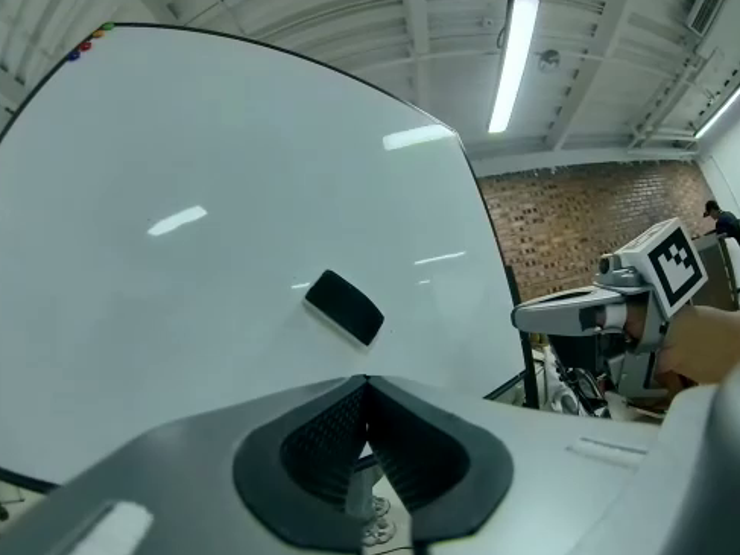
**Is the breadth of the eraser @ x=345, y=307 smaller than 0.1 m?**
Yes

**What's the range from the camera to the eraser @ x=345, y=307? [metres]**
0.328 m

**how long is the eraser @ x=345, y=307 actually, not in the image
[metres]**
0.125 m

